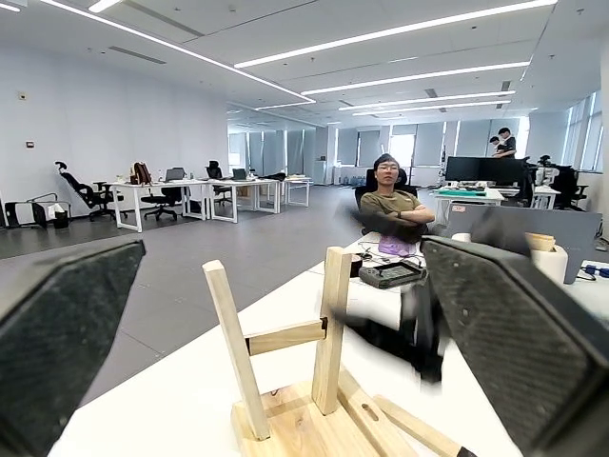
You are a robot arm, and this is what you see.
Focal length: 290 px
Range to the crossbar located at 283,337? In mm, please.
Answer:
314 mm from the camera.
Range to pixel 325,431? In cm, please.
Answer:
About 33.4 cm from the camera.
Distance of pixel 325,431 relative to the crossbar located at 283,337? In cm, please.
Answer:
Approximately 12.7 cm.
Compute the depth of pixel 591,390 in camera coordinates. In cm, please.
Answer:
I'd say 4.1 cm.
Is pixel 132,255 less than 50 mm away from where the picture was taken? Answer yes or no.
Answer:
no
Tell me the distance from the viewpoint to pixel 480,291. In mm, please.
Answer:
Pixel 480,291 sits about 68 mm away.
